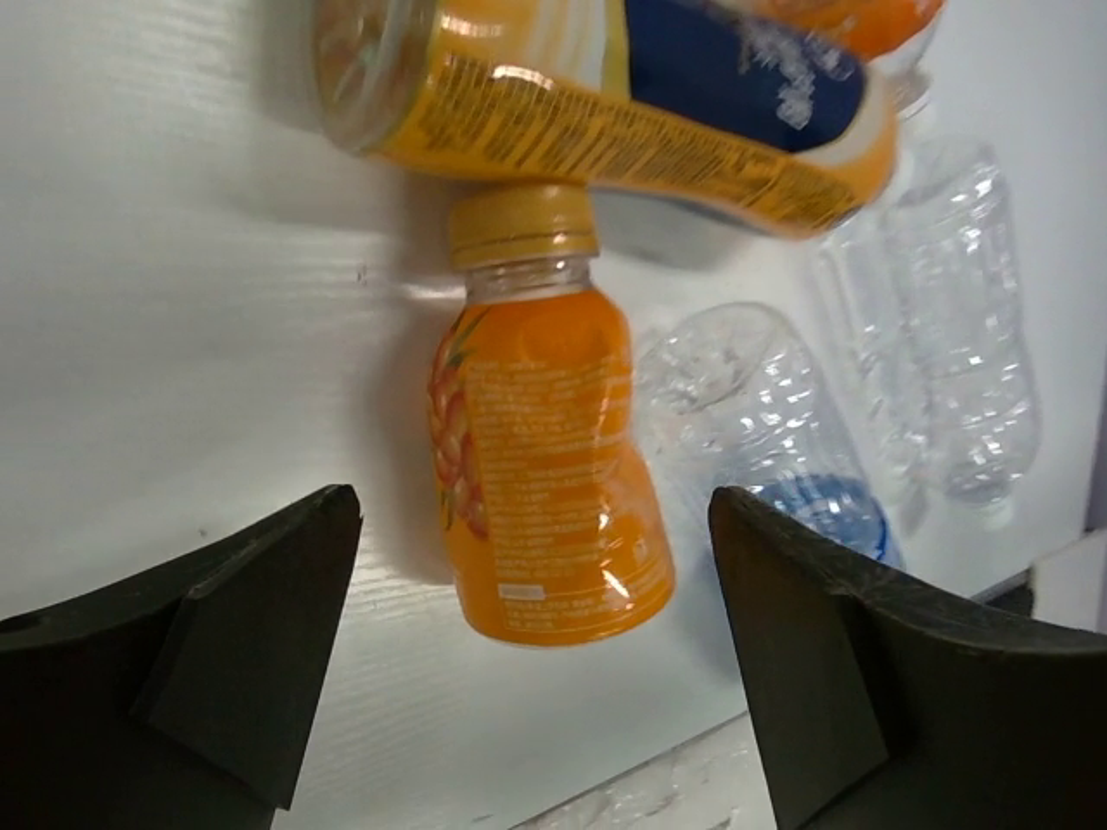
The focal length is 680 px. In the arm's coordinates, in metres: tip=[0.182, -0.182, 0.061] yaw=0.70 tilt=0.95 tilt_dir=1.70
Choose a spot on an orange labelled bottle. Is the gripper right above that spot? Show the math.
Orange labelled bottle: pixel (550, 517)
Going straight down, the gripper lands at: (491, 484)
Error right in the picture ≈ 0.010 m
Error up in the picture ≈ -0.007 m
Picture right, in the arm's axes = (cos(yaw), sin(yaw)) = (cos(0.70), sin(0.70)) = (0.765, 0.644)
Picture up, in the arm's axes = (-sin(yaw), cos(yaw)) = (-0.644, 0.765)
Move = error right × picture right + error up × picture up = 0.010 × (0.765, 0.644) + (-0.007) × (-0.644, 0.765) = (0.012, 0.001) m
Goal = tip + move = (0.182, -0.182) + (0.012, 0.001) = (0.194, -0.181) m
Distance to move = √(0.012² + 0.001²) = 0.012 m
Lined up (within 0.02 m)? 0.012 < 0.02, so yes
